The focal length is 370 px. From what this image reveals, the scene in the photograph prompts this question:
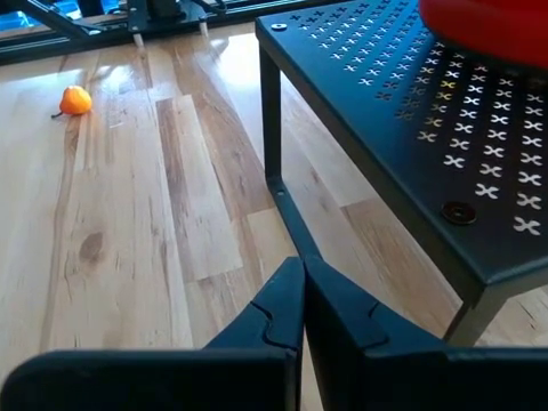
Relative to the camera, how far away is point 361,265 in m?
0.26

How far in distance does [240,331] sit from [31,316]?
24.3cm

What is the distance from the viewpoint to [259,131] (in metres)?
0.39

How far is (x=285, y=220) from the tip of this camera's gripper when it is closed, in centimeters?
18.3

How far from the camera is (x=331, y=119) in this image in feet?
0.52

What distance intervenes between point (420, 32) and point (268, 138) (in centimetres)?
13.1

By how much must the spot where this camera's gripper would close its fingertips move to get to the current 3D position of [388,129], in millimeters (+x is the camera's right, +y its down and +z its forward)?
(34, -48, 32)

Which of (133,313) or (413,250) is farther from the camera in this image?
(413,250)

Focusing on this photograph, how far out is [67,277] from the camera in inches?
10.43

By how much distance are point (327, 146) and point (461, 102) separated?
0.21 meters

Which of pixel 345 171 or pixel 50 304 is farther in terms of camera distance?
pixel 345 171

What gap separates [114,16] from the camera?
64.5cm

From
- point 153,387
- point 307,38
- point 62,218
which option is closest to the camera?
point 153,387

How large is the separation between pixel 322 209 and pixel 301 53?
0.14 meters

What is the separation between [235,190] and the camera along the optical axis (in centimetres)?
32.6

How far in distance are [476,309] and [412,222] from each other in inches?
1.19

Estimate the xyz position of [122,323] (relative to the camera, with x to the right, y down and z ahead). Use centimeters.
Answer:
(-9.7, 7.6, 23.7)

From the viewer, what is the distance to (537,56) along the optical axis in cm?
14.4

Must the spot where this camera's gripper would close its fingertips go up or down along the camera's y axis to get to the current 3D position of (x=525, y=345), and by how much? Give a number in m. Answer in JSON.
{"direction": "down", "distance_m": 0.060}

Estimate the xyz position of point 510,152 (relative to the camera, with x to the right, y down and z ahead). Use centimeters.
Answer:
(8.1, -1.8, 12.7)

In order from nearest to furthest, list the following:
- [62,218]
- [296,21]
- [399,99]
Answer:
[399,99]
[296,21]
[62,218]

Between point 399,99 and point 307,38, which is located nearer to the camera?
point 399,99

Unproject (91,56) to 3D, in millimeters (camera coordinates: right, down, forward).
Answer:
(-280, -229, 567)

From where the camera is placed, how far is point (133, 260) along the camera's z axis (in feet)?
0.90

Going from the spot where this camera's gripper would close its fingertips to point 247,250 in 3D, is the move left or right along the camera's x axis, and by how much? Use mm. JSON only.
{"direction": "left", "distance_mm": 29}

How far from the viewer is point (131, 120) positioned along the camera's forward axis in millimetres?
422

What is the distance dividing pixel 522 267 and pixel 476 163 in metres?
0.04
